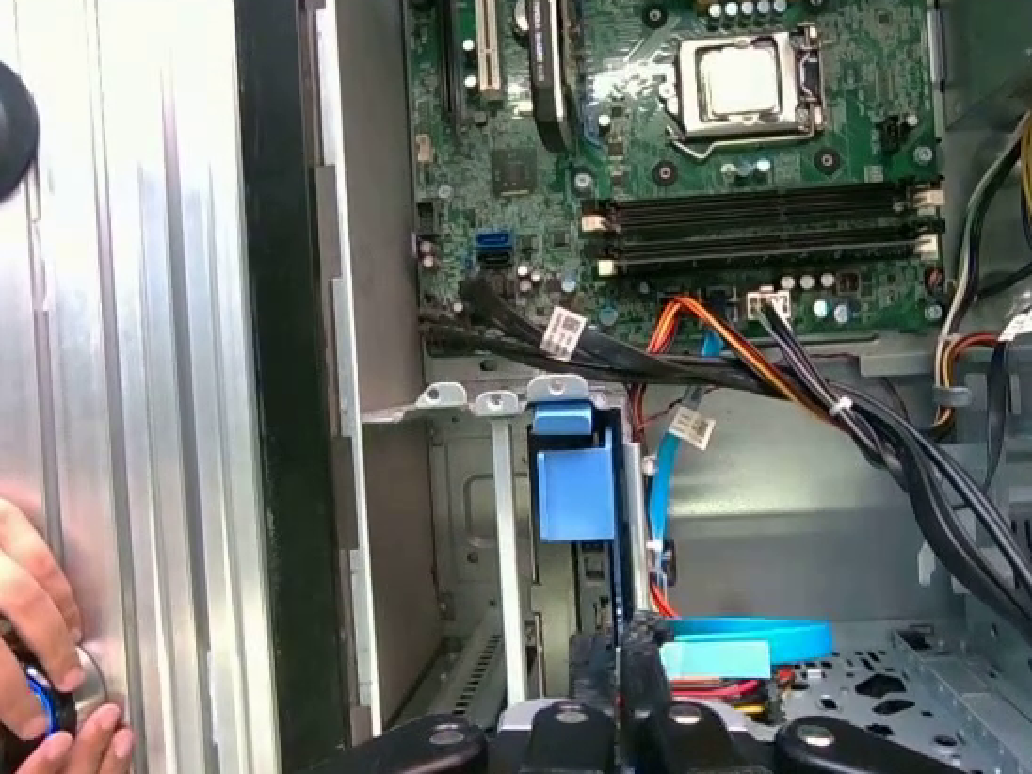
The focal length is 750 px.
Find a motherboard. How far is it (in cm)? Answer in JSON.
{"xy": [667, 104], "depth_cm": 35.1}
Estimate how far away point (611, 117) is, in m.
0.354
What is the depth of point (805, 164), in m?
0.347
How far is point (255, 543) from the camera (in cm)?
38.7
